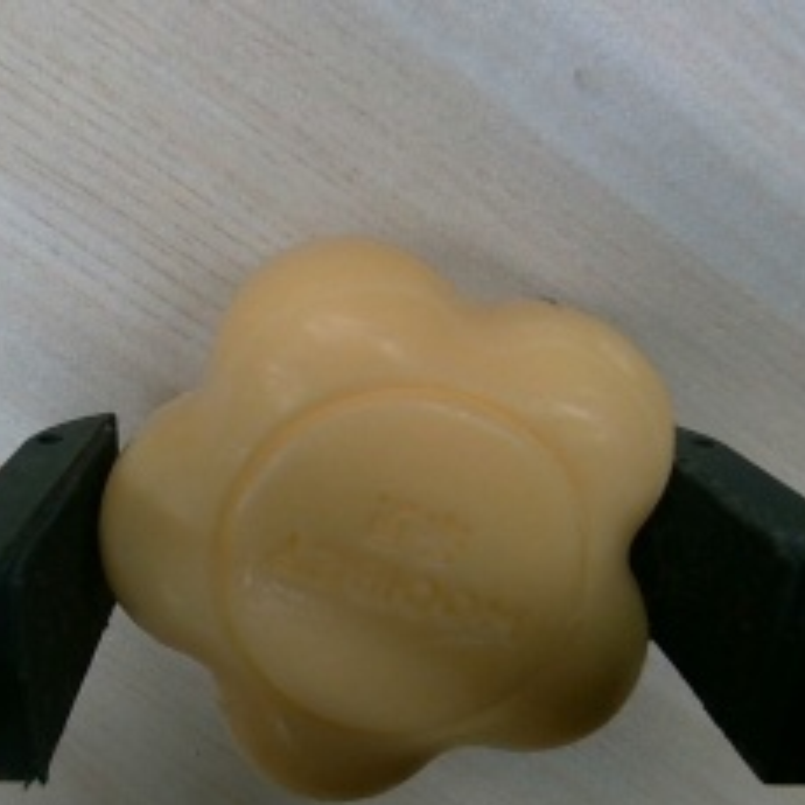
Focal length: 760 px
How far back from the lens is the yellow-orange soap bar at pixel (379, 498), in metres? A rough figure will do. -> Looks like 0.07 m.
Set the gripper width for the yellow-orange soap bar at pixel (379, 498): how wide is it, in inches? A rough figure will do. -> About 2 in.
